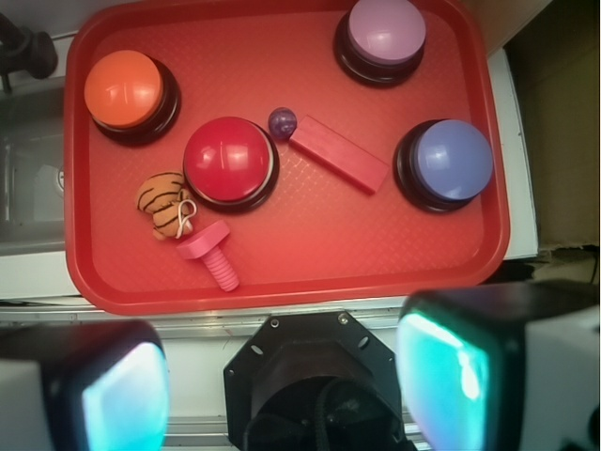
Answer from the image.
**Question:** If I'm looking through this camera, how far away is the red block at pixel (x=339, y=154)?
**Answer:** 276 mm

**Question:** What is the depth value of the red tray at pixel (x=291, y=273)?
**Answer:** 284 mm

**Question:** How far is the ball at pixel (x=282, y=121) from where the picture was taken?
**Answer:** 266 mm

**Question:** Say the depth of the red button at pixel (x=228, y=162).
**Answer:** 251 mm

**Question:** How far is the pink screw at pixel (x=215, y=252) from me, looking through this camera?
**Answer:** 268 mm

